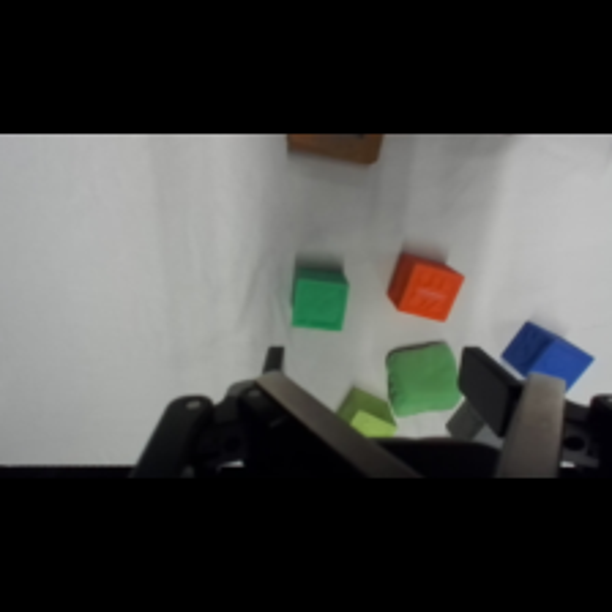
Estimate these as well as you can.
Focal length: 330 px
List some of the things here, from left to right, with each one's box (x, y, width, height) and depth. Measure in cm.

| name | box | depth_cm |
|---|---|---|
| green block | [292, 268, 58, 63] | 35.0 |
| lime green block | [339, 388, 57, 49] | 39.8 |
| lime green block | [388, 344, 74, 74] | 39.7 |
| red block | [388, 254, 76, 68] | 34.4 |
| blue block | [503, 322, 90, 66] | 38.6 |

